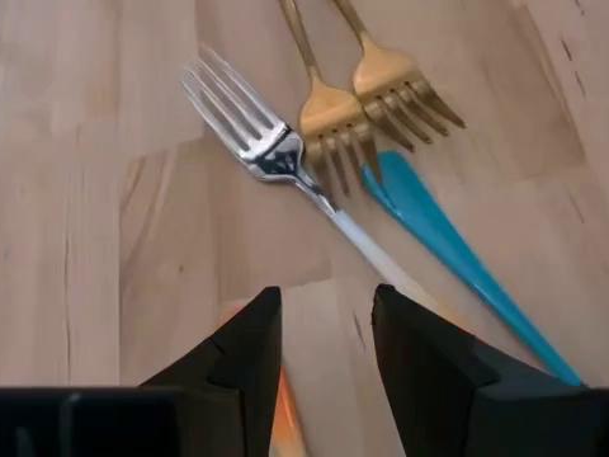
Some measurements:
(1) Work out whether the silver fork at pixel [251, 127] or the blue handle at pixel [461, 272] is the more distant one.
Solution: the silver fork
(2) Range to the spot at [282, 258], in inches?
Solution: 6.2 inches
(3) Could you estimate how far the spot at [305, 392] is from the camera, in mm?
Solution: 139 millimeters
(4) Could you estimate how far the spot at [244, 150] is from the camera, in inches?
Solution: 6.9 inches
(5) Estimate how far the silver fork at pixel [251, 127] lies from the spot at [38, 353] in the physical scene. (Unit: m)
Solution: 0.135 meters
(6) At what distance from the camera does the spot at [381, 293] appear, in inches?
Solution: 4.0 inches
